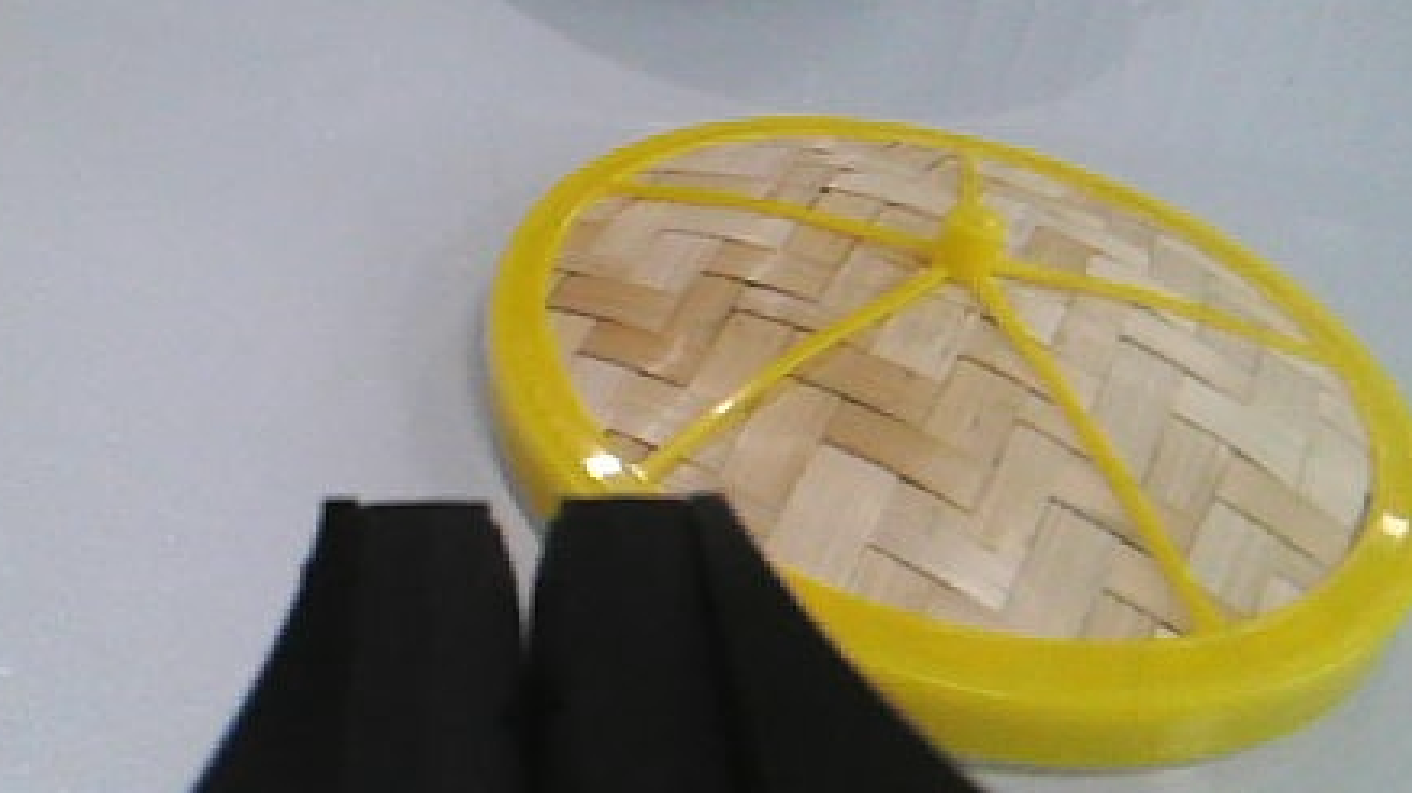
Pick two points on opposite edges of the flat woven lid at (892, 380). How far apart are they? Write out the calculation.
True size: about 21.5 cm
Edges: (555, 187), (1374, 657)
Size in pixels = sqrt((1374 - 555)^2 + (657 - 187)^2) = 944 px
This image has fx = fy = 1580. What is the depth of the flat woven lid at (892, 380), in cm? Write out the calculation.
Depth = focal length * true size / size in pixels = 1580 * 21.5 / 944 = 36.0 cm
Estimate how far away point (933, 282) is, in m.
0.370
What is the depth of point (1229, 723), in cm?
30.4
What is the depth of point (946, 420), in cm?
33.9
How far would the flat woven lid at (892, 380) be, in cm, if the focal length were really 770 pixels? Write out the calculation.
Depth = focal length * true size / size in pixels = 770 * 21.5 / 944 = 17.5 cm
